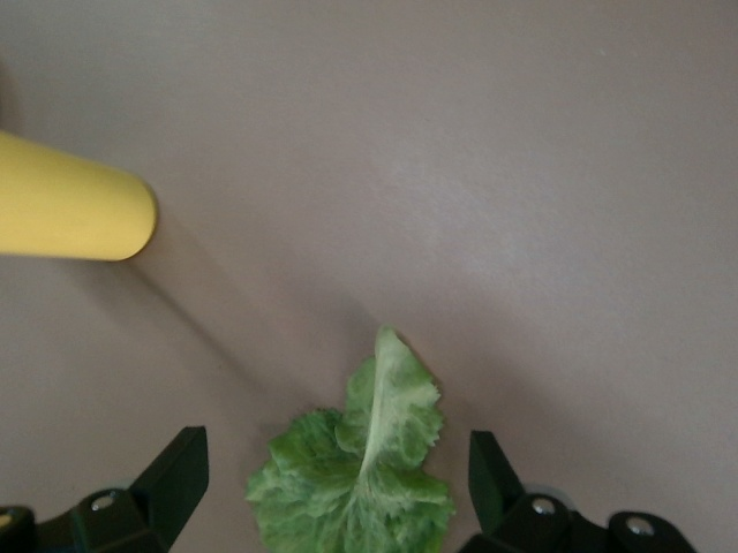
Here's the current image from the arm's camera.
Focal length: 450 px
Q1. Please tell me the depth of the green lettuce leaf as seen from the camera. [centimetres] Return JSON.
A1. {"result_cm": 25.8}

Q2. pointing line of jaws within 5 cm of the green lettuce leaf
Return JSON.
A2. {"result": false}

